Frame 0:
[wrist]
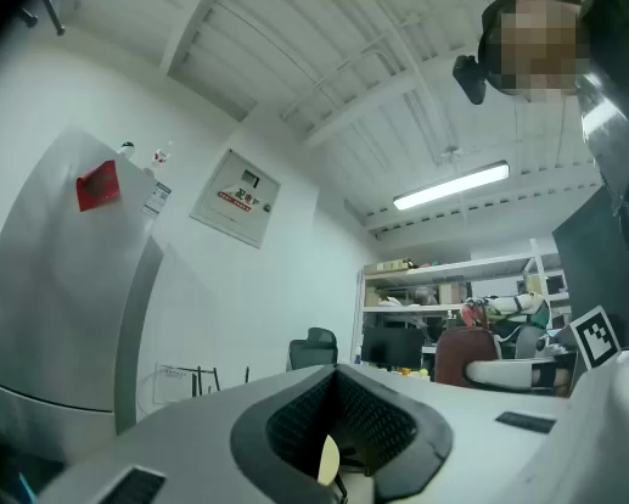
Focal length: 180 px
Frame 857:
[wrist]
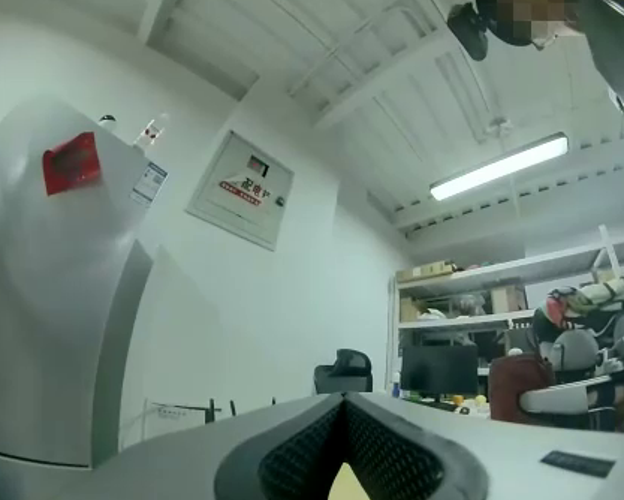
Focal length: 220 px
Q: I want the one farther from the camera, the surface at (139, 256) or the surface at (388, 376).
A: The surface at (388, 376).
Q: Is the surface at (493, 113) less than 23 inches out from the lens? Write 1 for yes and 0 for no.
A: 0
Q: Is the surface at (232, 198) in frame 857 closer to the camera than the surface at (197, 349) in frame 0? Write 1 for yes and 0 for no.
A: 0
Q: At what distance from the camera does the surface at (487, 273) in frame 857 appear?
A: Around 62.4 inches.
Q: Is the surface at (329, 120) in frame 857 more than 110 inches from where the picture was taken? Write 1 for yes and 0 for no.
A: 0
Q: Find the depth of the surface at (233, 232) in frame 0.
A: Around 43.3 inches.
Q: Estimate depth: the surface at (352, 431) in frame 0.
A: Around 2.4 inches.
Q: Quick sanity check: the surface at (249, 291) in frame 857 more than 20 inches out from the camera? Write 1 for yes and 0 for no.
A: 1
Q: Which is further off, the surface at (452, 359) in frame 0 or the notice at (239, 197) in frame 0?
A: The notice at (239, 197) in frame 0.
